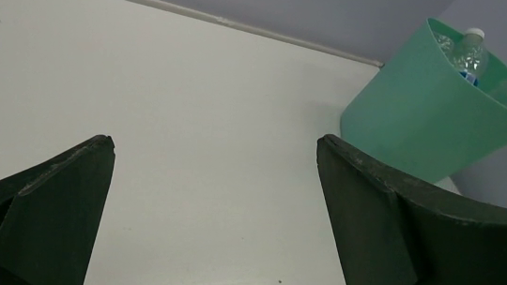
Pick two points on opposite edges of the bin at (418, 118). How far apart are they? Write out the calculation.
Physical size ≈ 22.0 cm
Opposite edges: (384, 65), (484, 156)
Size in pixels = √((484 − 384)² + (156 − 65)²) = 135 px
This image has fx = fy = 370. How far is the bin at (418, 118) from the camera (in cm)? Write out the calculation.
Distance = focal length × physical size / size in pixels = 370 × 22.0 / 135 = 60.3 cm
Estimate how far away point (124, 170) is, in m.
0.473
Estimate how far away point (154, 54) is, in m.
0.649
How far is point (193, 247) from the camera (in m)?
0.447
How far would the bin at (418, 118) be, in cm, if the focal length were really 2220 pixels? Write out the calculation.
Distance = focal length × physical size / size in pixels = 2220 × 22.0 / 135 = 361.8 cm
